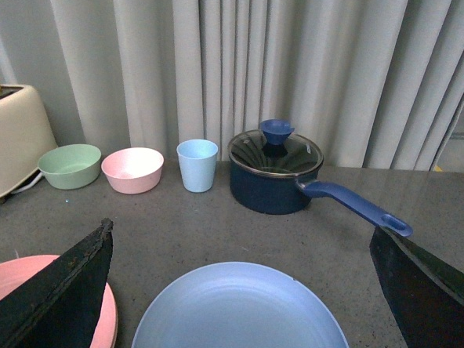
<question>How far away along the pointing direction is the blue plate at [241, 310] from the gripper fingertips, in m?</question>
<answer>0.161</answer>
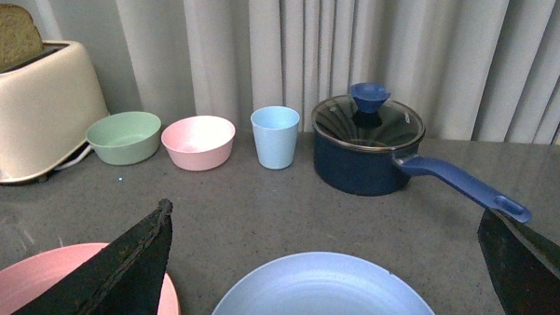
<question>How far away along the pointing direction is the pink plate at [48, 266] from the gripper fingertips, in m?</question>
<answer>0.193</answer>
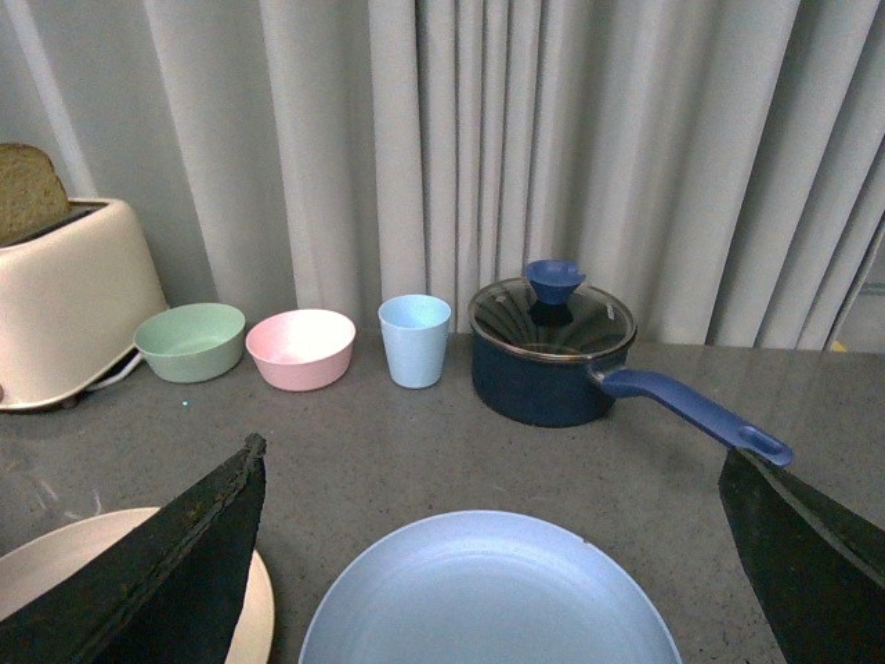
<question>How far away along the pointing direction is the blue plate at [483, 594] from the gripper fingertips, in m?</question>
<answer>0.164</answer>
